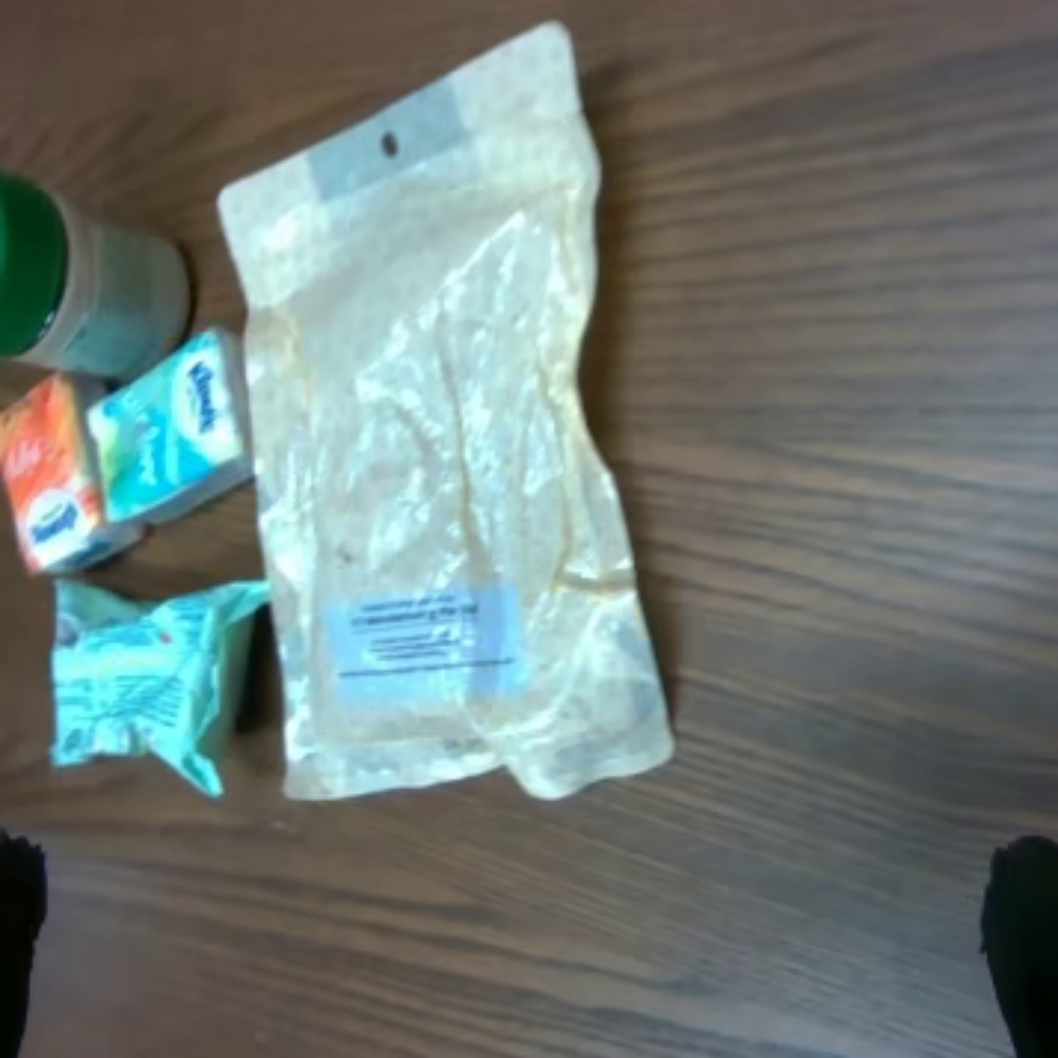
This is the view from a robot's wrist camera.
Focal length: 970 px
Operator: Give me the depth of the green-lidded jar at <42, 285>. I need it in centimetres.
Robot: Around 33.4 cm.
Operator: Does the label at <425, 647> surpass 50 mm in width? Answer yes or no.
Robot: no
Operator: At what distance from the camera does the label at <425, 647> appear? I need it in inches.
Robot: It's roughly 11.7 in from the lens.
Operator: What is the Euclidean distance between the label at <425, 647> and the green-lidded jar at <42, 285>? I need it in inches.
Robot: Best guess: 7.4 in.
